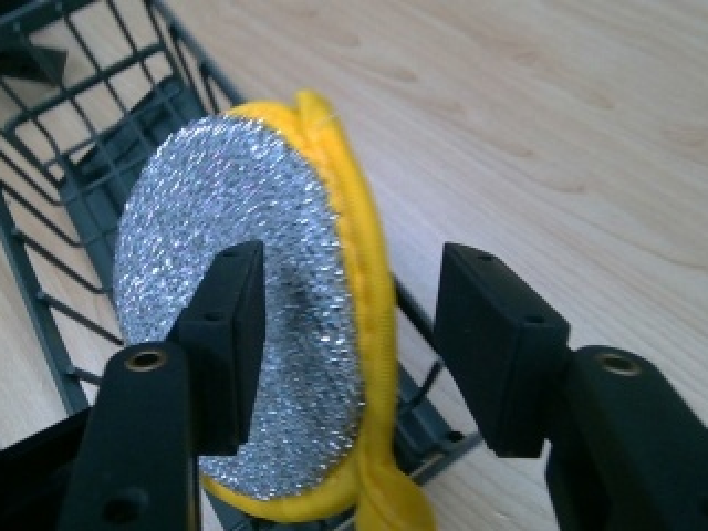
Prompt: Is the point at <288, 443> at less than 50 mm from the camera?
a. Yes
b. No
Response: b. No

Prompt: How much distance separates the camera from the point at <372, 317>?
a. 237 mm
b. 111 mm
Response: b. 111 mm

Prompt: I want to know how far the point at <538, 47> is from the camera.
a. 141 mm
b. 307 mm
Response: b. 307 mm

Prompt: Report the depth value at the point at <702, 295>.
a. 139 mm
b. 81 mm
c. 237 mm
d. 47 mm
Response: c. 237 mm

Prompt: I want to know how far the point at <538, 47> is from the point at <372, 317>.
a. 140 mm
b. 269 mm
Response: b. 269 mm

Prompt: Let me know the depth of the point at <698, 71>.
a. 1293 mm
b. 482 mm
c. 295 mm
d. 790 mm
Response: c. 295 mm

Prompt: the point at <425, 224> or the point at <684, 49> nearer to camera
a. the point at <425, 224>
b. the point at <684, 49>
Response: a. the point at <425, 224>

